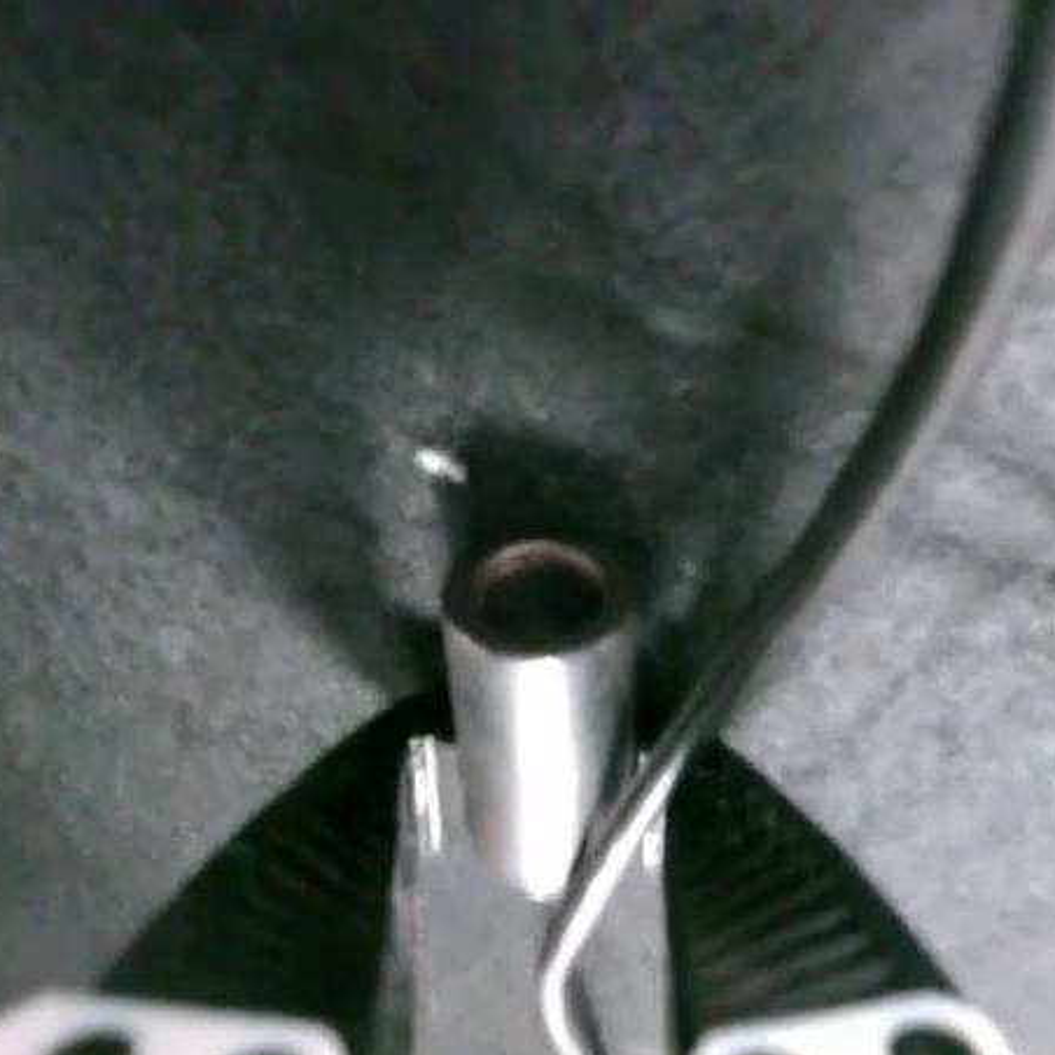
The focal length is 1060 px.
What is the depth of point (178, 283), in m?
0.111
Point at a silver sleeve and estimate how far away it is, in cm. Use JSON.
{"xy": [528, 678], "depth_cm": 10.2}
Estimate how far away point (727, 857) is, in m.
0.098
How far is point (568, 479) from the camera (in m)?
0.118
